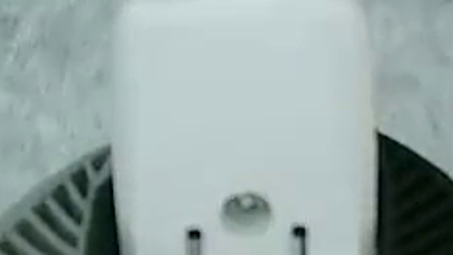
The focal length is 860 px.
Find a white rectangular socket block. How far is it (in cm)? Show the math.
Pixel: (246, 121)
Opposite edges: (114, 158), (375, 158)
Apparent size = 375 − 114 = 261 px
Real size ≈ 3.1 cm
Distance = focal length × real size ÷ apparent size = 860 × 3.1 ÷ 261 = 10.2 cm
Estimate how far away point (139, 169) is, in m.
0.10
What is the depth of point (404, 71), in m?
0.18
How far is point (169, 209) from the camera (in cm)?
10.4
